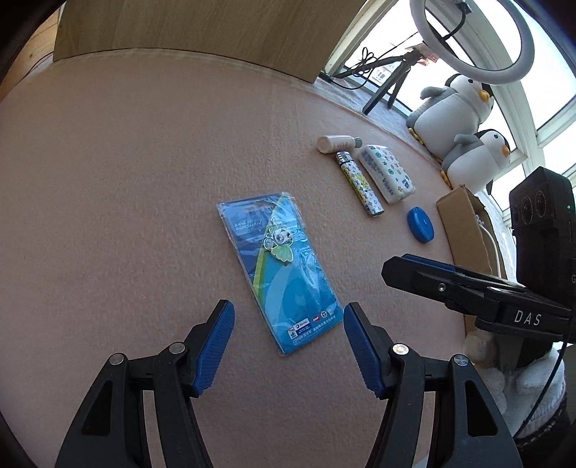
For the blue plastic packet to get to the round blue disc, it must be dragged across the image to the right.
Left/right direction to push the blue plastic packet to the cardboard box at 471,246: right.
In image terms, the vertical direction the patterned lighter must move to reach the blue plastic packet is down.
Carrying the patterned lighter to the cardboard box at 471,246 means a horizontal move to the right in the frame.
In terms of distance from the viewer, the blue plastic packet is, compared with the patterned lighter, closer.
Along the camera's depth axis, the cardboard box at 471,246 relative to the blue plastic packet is farther.
